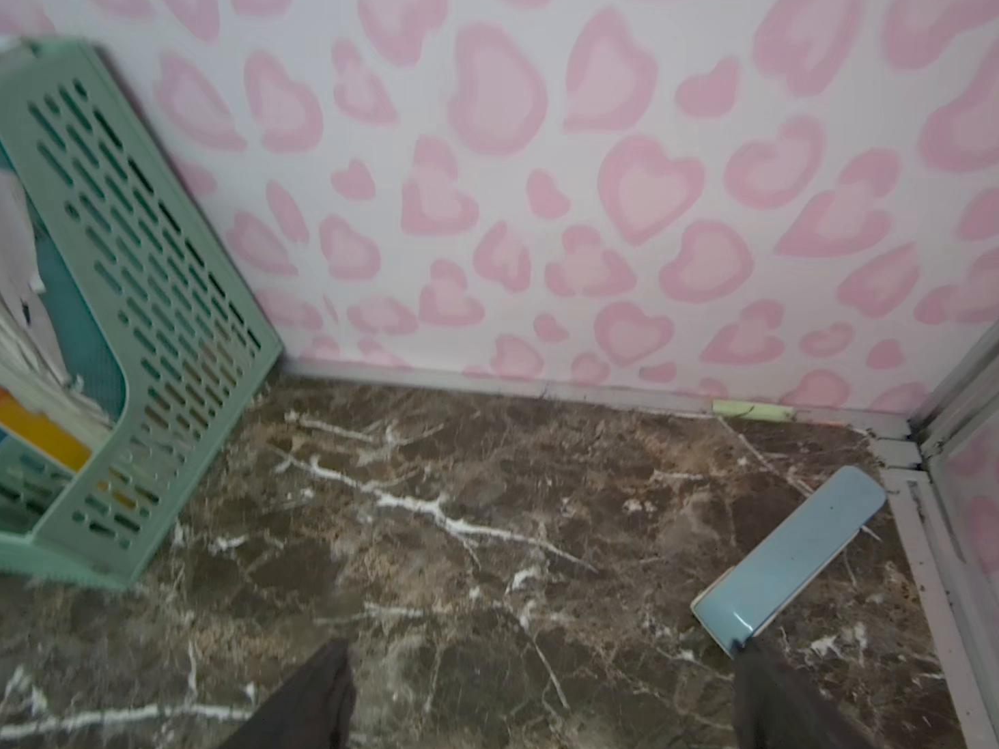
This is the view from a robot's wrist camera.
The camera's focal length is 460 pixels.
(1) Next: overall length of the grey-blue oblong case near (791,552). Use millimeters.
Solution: 153 mm
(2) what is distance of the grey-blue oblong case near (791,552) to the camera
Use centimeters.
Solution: 30.5 cm
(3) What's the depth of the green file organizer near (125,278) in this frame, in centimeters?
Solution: 34.6 cm
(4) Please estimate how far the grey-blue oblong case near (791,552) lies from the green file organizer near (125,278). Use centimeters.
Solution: 51.5 cm
